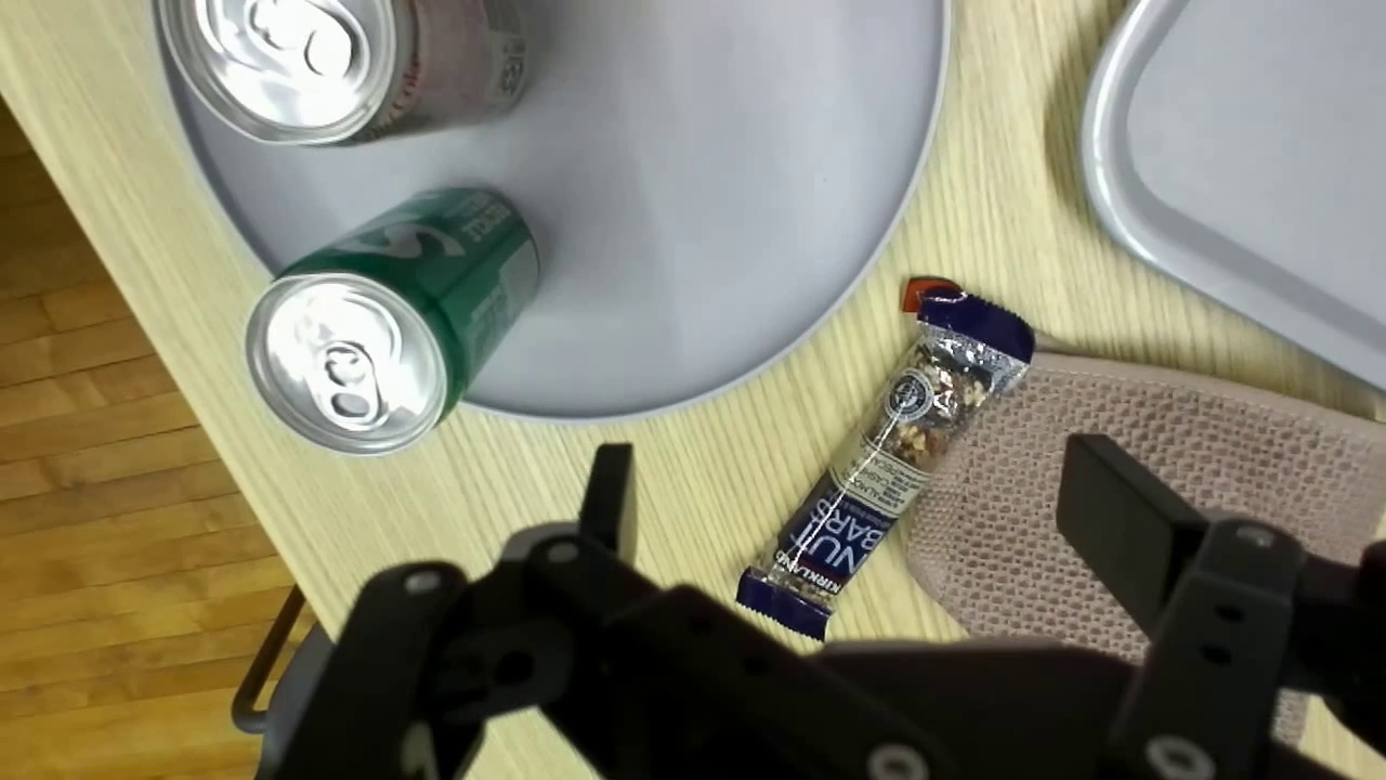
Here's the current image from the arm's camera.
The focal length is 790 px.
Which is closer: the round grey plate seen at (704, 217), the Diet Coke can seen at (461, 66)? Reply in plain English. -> Of the round grey plate seen at (704, 217) and the Diet Coke can seen at (461, 66), nearest the camera position is the Diet Coke can.
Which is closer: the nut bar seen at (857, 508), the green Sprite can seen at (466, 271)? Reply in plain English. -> Of the nut bar seen at (857, 508) and the green Sprite can seen at (466, 271), nearest the camera position is the green Sprite can.
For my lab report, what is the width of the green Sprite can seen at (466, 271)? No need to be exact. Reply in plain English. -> From the image, the width of the green Sprite can seen at (466, 271) is estimated at 5 centimeters.
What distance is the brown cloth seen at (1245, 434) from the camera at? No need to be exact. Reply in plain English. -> The distance from the camera to the brown cloth seen at (1245, 434) is 28 centimeters.
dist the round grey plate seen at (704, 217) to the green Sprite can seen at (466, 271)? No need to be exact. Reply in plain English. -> The 3D distance between the round grey plate seen at (704, 217) and the green Sprite can seen at (466, 271) comes to 10 centimeters.
